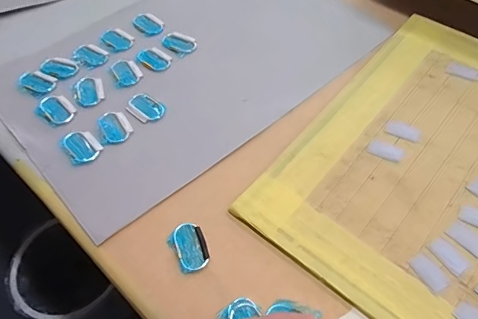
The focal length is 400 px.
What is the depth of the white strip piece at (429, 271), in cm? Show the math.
Opposite edges: (414, 257), (445, 288)
Real size ≈ 4.7 cm
Apparent size = sqrt((445 - 414)^2 + (288 - 257)^2) = 44 px
Distance from the camera = focal length * real size / apparent size = 400 * 4.7 / 44 = 42.7 cm
